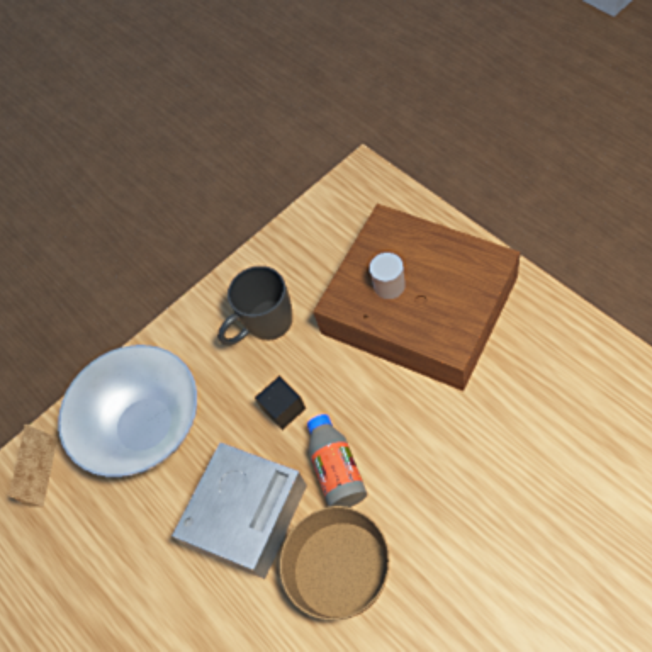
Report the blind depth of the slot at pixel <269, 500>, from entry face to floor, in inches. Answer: 0.7
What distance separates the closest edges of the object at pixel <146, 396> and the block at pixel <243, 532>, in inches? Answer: 1.7
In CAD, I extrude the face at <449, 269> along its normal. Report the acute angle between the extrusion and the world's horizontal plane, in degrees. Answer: 90
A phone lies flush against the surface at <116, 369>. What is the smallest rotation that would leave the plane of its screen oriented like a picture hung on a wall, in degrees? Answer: 30
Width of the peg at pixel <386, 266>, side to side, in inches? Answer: 1.6
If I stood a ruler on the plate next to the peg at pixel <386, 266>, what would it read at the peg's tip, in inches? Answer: 1.8
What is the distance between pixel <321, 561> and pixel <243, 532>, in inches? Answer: 4.0
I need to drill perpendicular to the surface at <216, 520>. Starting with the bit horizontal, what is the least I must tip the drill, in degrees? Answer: 90
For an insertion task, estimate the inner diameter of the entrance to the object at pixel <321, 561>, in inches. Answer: 4.8
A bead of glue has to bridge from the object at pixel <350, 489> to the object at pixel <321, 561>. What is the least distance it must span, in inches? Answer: 0.3
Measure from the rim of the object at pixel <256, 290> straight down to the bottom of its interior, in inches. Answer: 3.1
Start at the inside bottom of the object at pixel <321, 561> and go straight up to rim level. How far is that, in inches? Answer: 1.8
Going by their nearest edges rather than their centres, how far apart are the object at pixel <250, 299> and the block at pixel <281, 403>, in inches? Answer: 2.8
